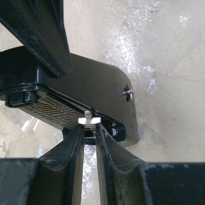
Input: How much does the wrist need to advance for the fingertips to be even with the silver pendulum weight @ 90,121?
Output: 0.6 centimetres
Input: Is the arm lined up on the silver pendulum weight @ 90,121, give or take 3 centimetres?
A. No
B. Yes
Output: B
